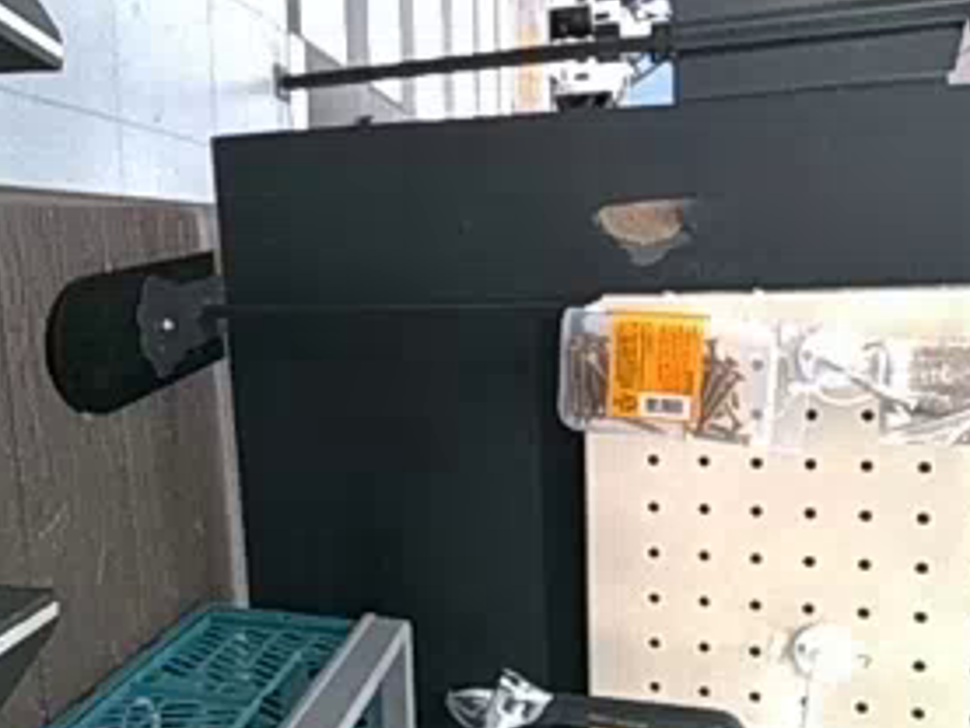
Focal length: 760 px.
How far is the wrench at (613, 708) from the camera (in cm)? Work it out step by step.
Physical size ≈ 14.7 cm
Edges: (446, 701), (732, 714)
Apparent size = √((732 − 446)² + (714 − 701)²) = 286 px
Distance = focal length × physical size ÷ apparent size = 760 × 14.7 ÷ 286 = 39.1 cm
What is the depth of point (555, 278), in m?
0.503
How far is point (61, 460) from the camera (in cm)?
40.8
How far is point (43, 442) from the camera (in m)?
0.397
